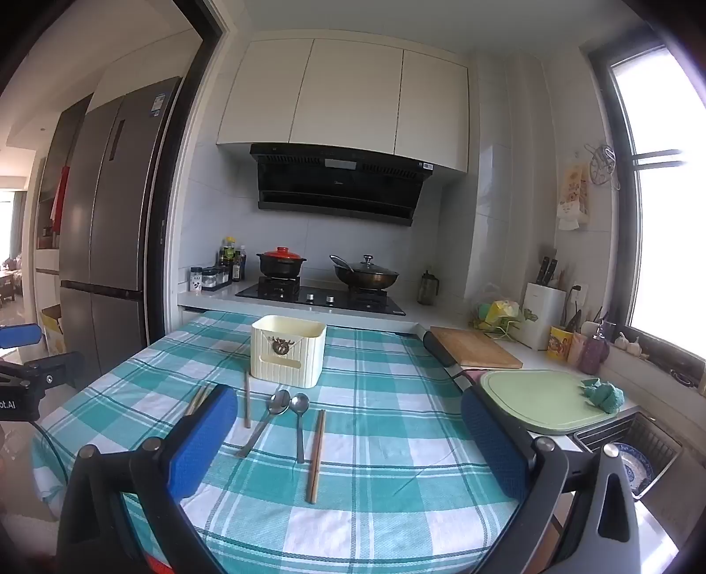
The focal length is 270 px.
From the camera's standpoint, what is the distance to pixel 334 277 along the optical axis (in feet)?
5.290

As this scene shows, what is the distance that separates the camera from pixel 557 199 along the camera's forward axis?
85.8 centimetres

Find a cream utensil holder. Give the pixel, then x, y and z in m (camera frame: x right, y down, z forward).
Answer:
(287,353), at (-0.133, 0.106, 0.578)

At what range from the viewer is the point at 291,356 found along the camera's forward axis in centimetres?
57.8

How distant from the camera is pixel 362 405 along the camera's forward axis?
55.8 centimetres

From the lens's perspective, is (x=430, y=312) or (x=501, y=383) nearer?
(x=501, y=383)

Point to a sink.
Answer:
(631,451)

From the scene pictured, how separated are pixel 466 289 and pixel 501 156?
695mm

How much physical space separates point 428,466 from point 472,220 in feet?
3.524

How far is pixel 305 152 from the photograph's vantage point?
1.119 m

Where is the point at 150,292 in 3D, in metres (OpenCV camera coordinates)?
(-0.852, -0.055, 0.941)

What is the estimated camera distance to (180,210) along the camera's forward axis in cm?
91.4

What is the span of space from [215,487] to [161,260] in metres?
0.969

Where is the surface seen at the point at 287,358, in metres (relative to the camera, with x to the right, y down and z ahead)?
(-0.134, 0.117, 0.581)

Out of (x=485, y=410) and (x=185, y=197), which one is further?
(x=185, y=197)

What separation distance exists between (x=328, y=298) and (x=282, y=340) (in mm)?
629

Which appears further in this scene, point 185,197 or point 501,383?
point 185,197

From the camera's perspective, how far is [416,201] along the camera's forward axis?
1.383 meters

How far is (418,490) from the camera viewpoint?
322mm
